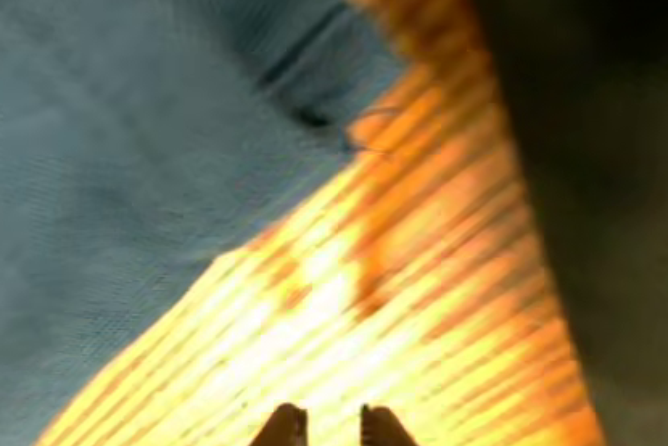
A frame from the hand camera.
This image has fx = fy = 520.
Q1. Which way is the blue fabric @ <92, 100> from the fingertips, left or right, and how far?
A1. Measured left/right from the fingertips, the blue fabric @ <92, 100> sits 3.4 centimeters left.

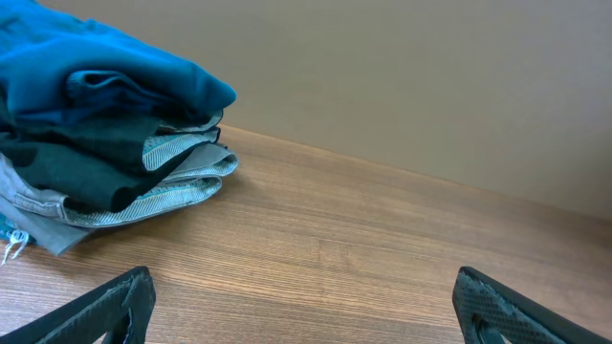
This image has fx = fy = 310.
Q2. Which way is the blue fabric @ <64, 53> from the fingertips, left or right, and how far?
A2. Measured left/right from the fingertips, the blue fabric @ <64, 53> sits 18.4 centimeters left.

